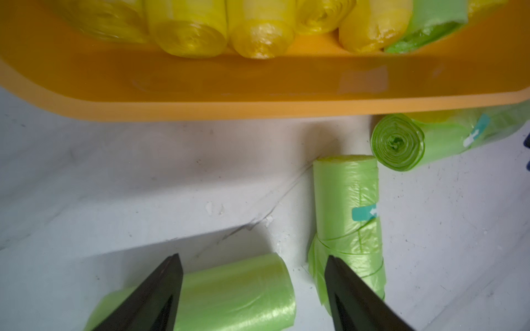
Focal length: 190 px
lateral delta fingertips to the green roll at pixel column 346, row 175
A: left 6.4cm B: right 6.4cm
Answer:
B
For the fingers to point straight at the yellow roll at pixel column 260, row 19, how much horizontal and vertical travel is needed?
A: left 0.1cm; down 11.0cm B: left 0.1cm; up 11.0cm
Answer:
B
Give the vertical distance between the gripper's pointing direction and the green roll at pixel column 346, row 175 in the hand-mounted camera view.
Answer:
up 1.8cm
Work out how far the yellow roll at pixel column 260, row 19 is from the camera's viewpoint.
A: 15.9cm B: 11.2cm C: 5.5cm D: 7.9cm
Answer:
B
